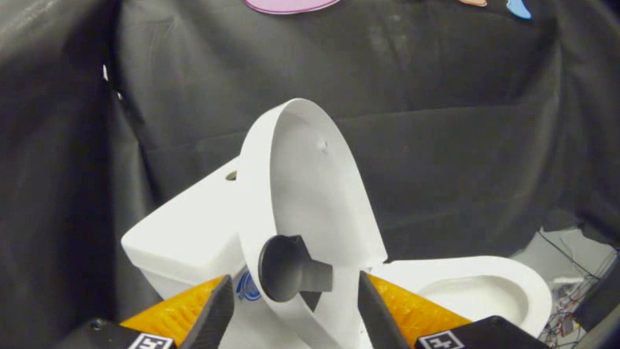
Find the depth of the spot at pixel 420,5.
[A] 1450 millimetres [B] 295 millimetres [C] 502 millimetres [D] 853 millimetres
[C]
depth of the spot at pixel 445,281
[A] 211 millimetres [B] 417 millimetres
[B]
From where the camera sits, does the spot at pixel 422,34 lie nearer than the white toilet seat at 485,289?
[A] Yes [B] No
[B]
For this image, is the spot at pixel 482,200 less than 2000 millimetres away from the camera?
[A] No [B] Yes
[B]
Can you tell how far the spot at pixel 177,324 is from the camera?
[A] 81 millimetres [B] 124 millimetres
[A]
How much further from the camera does the spot at pixel 88,189 appear to be than the spot at pixel 424,307?
[A] 283 millimetres [B] 176 millimetres
[A]
How far from the white toilet seat at 485,289 is the spot at pixel 445,281?
[A] 109 millimetres [B] 170 millimetres
[A]
